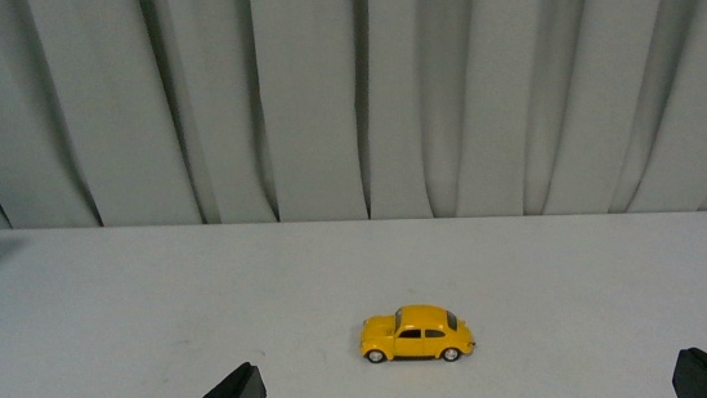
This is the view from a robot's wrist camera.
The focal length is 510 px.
1. How far apart are the jaw tips and the toy at [423, 331]?
A. 218 millimeters
B. 361 millimeters
C. 132 millimeters
B
